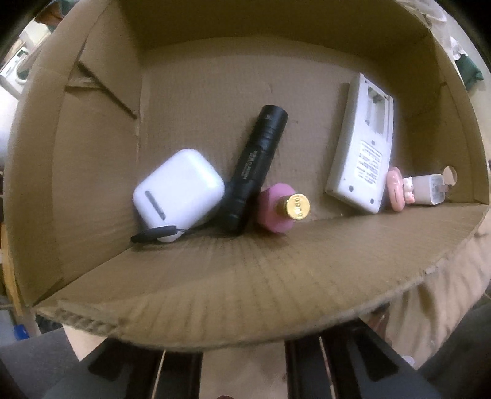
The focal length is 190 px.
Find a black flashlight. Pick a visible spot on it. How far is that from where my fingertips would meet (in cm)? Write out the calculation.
Where the fingertips would meet: at (243, 258), depth: about 13.1 cm
Black flashlight: at (246, 183), depth: about 11.0 cm
Forward = object depth - fingertip depth = 11.0 - 13.1 = -2.1 cm
Right of the fingertips: about 0.2 cm
Down from the fingertips: about -4.9 cm
Straight-line distance = sqrt(forward^2 + right^2 + down^2) = sqrt((-2.1)^2 + 0.2^2 + (-4.9)^2) = 5.3 cm
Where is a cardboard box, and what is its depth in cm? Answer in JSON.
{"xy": [130, 83], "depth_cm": 10.0}
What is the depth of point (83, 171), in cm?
6.3
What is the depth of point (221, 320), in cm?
3.6
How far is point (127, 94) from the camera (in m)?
0.098
